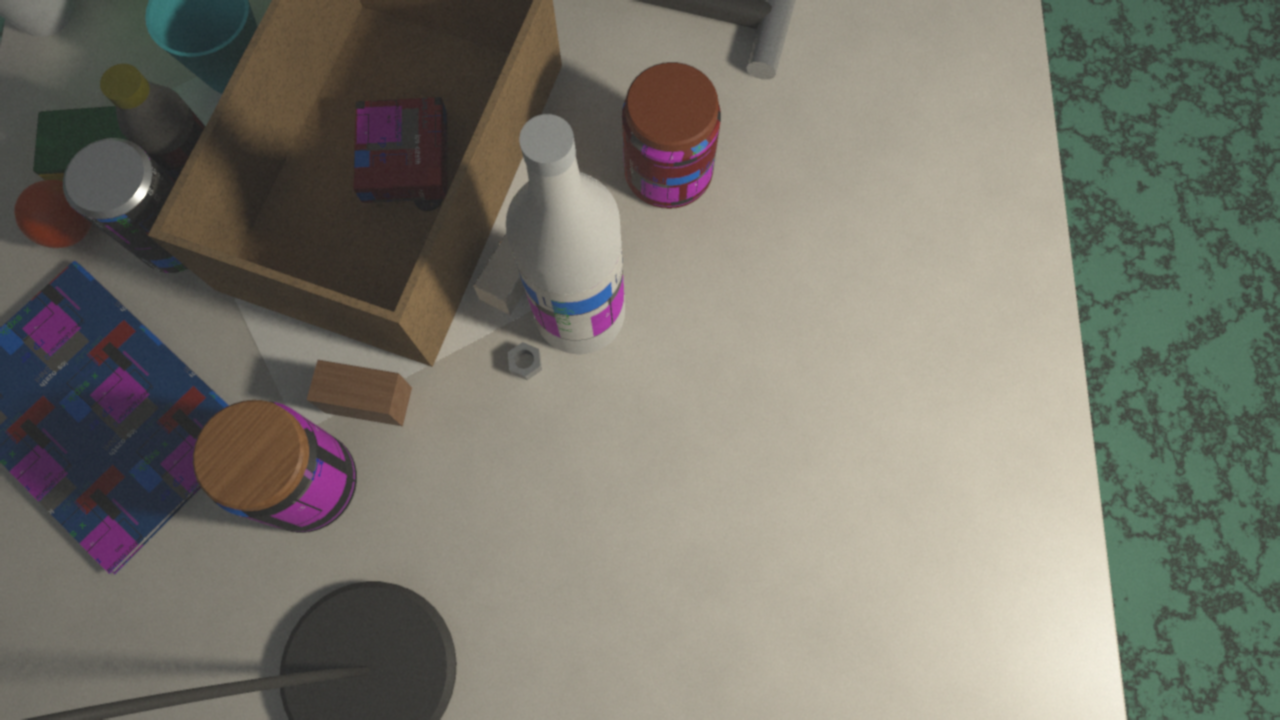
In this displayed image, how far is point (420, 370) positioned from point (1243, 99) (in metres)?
1.691

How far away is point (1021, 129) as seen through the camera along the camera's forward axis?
2.936 feet

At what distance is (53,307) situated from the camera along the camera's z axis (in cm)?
84.4

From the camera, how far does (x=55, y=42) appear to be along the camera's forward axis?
923 mm

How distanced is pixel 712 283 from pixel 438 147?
0.258m

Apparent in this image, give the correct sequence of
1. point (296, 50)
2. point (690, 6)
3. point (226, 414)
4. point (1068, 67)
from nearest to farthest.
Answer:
point (226, 414), point (296, 50), point (690, 6), point (1068, 67)

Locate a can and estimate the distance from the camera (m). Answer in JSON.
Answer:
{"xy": [122, 197], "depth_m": 0.747}

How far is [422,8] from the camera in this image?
2.928 ft

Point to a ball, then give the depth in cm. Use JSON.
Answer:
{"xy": [49, 216], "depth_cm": 82.0}

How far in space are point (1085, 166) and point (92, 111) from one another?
1574 mm

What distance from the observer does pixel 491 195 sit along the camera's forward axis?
83.6 centimetres

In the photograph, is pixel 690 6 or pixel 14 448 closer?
pixel 14 448

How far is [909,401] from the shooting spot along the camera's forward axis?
0.828m

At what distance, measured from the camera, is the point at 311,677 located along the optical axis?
25.15 inches

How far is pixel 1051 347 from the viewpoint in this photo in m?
0.840

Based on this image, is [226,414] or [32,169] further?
[32,169]

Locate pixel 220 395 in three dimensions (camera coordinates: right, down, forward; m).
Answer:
(-0.345, 0.029, 0.832)

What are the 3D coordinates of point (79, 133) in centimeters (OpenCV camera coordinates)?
(-48.2, -19.5, 86.9)

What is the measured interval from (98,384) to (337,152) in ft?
0.904
